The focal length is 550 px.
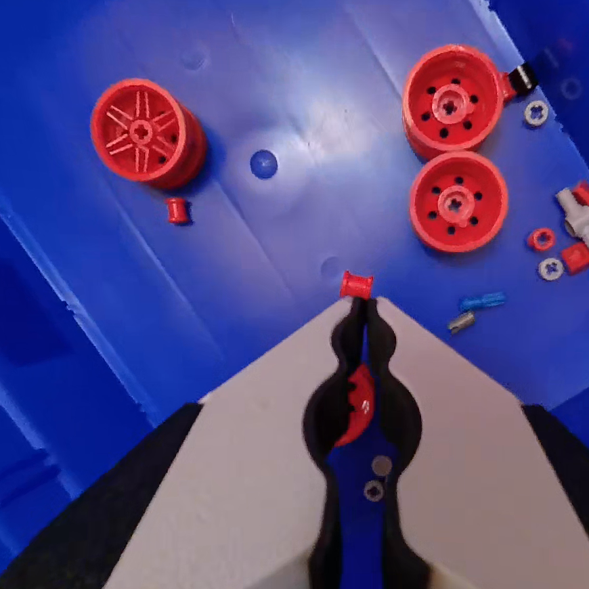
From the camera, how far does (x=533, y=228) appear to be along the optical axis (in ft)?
0.607

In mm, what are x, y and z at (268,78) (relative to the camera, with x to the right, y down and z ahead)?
(-6, -72, 202)

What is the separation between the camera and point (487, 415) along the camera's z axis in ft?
0.293

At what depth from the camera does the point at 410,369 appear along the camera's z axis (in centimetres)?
10.3

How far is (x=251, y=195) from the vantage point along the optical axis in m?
0.205

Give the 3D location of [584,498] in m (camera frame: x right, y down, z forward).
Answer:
(0.042, 0.030, 0.071)

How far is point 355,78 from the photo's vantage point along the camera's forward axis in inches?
7.73

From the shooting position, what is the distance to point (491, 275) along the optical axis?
189 mm

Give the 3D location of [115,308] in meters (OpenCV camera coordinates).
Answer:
(-0.064, 0.007, 0.216)

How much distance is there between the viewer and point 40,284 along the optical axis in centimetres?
21.5

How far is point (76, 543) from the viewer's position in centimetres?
7.3

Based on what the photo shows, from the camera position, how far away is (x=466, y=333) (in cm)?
19.1
